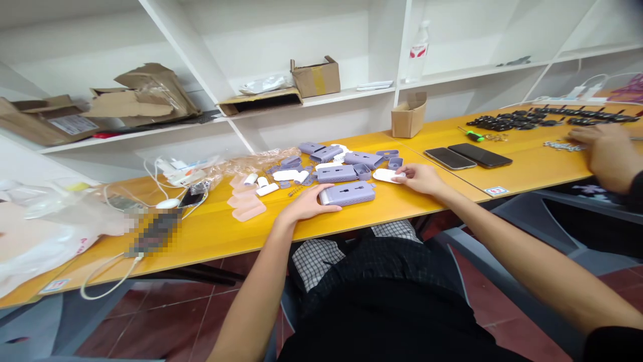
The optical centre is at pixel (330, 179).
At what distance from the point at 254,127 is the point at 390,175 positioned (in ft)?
2.796

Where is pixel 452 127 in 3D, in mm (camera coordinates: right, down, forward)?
(558, -317, 735)

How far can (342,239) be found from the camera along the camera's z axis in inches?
23.35

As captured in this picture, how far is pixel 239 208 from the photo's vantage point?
16.93 inches

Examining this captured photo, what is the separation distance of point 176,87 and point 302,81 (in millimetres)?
495

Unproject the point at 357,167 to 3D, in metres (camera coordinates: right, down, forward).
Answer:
(0.090, -0.053, 0.532)

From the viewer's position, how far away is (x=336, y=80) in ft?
2.471

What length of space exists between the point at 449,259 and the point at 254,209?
59.0 cm

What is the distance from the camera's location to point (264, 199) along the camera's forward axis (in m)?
0.482

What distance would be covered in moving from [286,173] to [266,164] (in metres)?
0.143

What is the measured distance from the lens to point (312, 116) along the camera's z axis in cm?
104.6

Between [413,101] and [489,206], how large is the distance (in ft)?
2.236

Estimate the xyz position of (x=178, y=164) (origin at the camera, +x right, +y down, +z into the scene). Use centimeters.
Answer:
(-66.5, -8.7, 70.5)

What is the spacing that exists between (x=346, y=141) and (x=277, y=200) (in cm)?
48.3

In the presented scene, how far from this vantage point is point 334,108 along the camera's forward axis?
1.015 m

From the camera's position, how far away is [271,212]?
435mm

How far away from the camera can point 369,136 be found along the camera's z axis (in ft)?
2.510

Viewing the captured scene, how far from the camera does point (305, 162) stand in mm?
637
